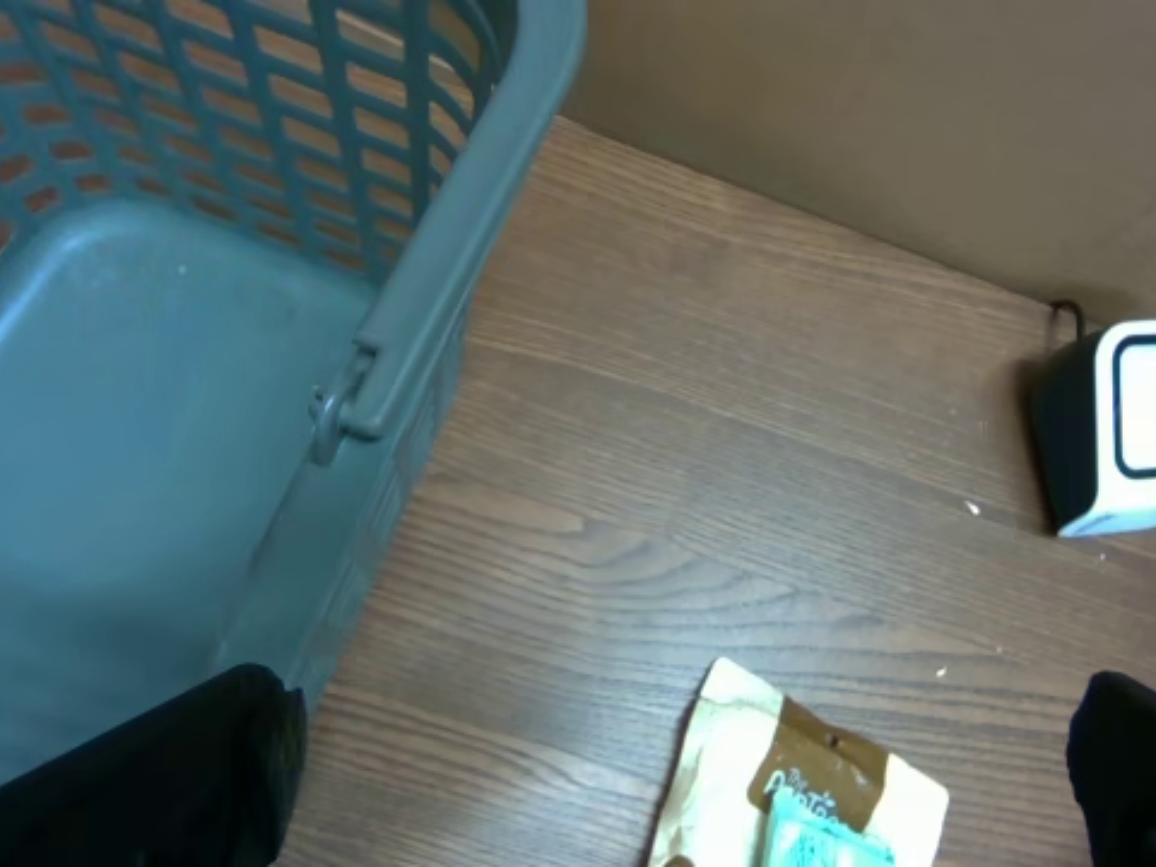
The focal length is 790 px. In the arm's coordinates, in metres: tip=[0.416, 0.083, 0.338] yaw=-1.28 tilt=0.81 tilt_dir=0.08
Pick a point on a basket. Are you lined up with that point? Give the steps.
Basket: at (186, 362)
Where the gripper would land if lowered vertically: (525, 703)
Offset right in the picture ≈ -0.191 m
Offset up in the picture ≈ 0.170 m
Picture right, in the arm's axes = (cos(yaw), sin(yaw)) = (cos(-1.28), sin(-1.28)) = (0.287, -0.958)
Picture up, in the arm's axes = (-sin(yaw), cos(yaw)) = (0.958, 0.287)
Move = offset right × picture right + offset up × picture up = -0.191 × (0.287, -0.958) + 0.170 × (0.958, 0.287) = (0.108, 0.232) m
Target = tip + move = (0.416, 0.083) + (0.108, 0.232) = (0.524, 0.315) m
Length of the move = √(0.108² + 0.232²) = 0.256 m
Lined up (within 0.02 m)? 0.256 ≥ 0.02, so no
